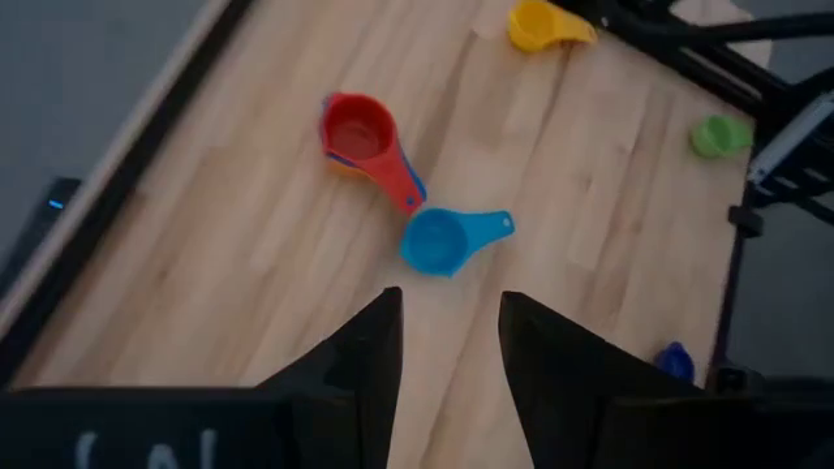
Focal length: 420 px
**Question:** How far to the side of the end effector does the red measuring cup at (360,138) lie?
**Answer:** 0.079 m to the left, roughly.

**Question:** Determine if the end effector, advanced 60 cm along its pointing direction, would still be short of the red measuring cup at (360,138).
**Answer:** nope

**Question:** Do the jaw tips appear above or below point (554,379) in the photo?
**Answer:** The jaw tips appear above point (554,379) in the photo.

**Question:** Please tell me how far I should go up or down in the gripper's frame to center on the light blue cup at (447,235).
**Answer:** Move 0.103 m down.

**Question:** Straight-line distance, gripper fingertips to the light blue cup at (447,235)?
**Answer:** About 0.367 m.

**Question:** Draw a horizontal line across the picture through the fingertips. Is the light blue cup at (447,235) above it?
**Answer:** Yep.

